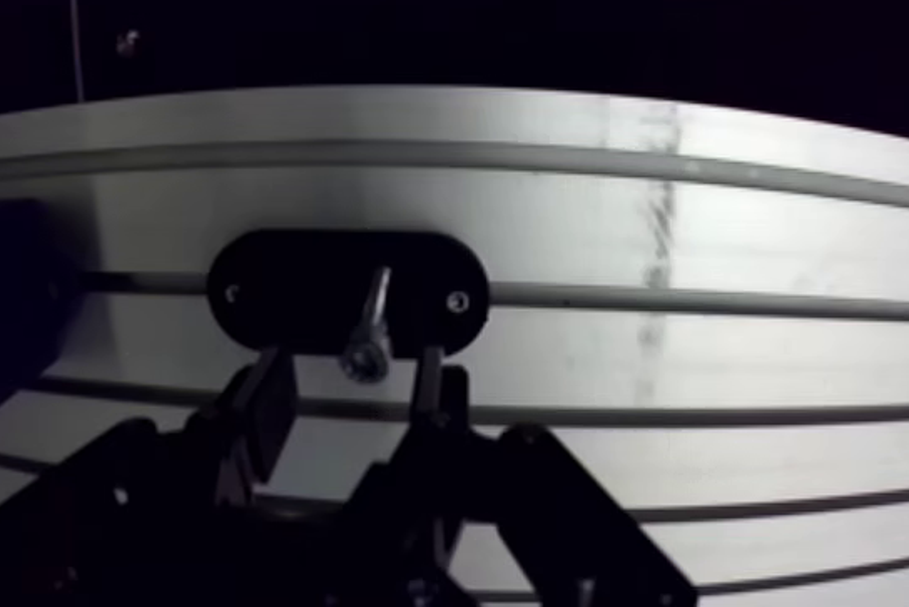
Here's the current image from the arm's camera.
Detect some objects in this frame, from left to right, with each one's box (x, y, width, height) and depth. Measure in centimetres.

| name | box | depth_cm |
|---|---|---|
| metal bolt | [115, 28, 25, 31] | 20.6 |
| black oval plate | [207, 229, 283, 129] | 22.4 |
| metal bolt | [341, 266, 50, 117] | 18.4 |
| metal bolt | [446, 291, 24, 23] | 22.4 |

